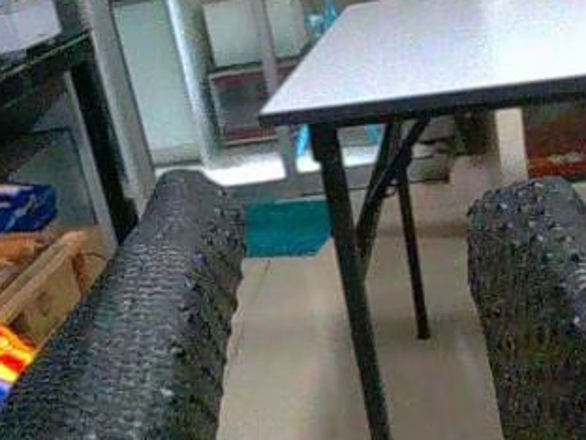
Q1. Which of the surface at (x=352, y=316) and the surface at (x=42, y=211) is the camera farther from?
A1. The surface at (x=42, y=211)

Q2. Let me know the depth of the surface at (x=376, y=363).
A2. Approximately 907 mm

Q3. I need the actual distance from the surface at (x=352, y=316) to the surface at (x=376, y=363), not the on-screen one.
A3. Approximately 65 mm

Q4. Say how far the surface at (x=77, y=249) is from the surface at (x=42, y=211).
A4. Approximately 274 mm

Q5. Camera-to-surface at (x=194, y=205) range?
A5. Approximately 92 mm

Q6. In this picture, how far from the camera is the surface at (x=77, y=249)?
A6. Approximately 1143 mm

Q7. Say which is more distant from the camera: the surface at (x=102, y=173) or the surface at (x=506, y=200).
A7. The surface at (x=102, y=173)

